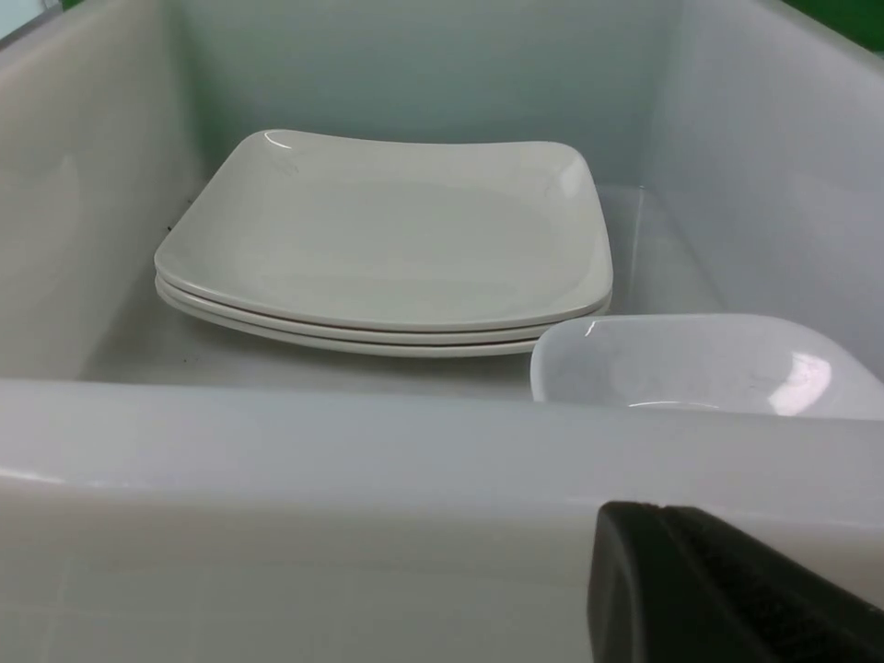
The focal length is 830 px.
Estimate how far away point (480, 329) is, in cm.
38.1
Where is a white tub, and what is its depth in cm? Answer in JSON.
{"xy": [280, 503], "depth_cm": 14.0}
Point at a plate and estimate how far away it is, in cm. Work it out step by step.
Position in the image: (374, 236)
Opposite edges: (177, 223), (608, 243)
Size in the image = sqrt((608 - 177)^2 + (243 - 223)^2) = 431 px
True size ≈ 24.2 cm
Depth = focal length * true size / size in the image = 830 * 24.2 / 431 = 46.6 cm
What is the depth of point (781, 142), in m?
0.411
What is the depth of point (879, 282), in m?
0.323
